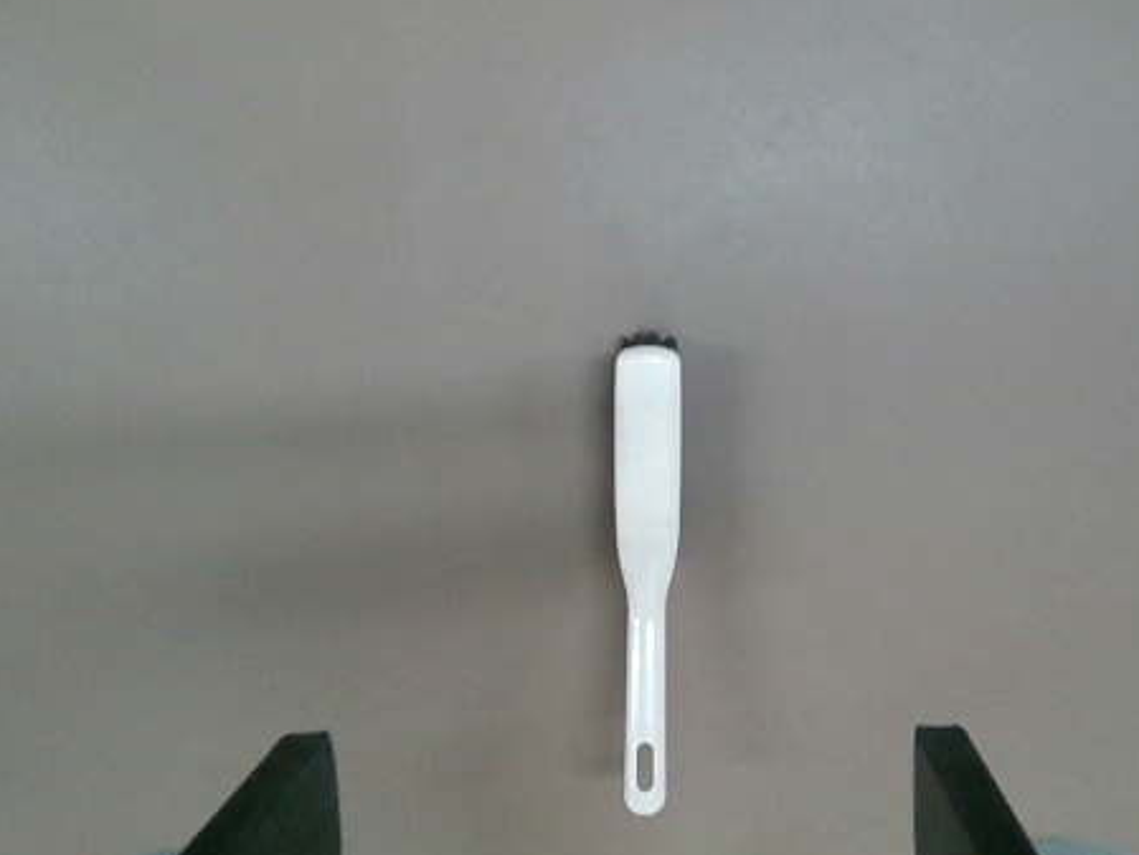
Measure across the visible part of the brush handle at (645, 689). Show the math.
Actual span ≈ 11.6 cm
Endpoints: (645, 612), (645, 813)
Span in pixels = 813 - 612 = 201 px
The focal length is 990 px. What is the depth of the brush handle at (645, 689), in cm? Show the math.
Depth = focal length × actual span / span in pixels = 990 × 11.6 / 201 = 57.1 cm
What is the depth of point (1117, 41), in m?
0.602
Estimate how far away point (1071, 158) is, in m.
0.612
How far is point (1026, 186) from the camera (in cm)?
61.4
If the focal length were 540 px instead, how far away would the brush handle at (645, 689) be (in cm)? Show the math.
Depth = focal length × actual span / span in pixels = 540 × 11.6 / 201 = 31.2 cm
